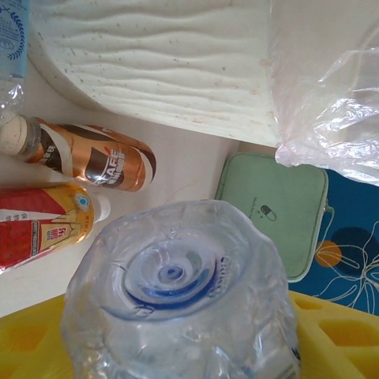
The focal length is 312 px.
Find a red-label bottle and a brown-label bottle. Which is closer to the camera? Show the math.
Red-label bottle: pixel (18, 225), depth ≈ 21.1 cm
Brown-label bottle: pixel (89, 158), depth ≈ 27.1 cm
Compare the depths: 21.1 < 27.1
Closer: red-label bottle
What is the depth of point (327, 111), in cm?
14.6
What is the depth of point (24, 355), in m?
0.060
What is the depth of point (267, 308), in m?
0.069
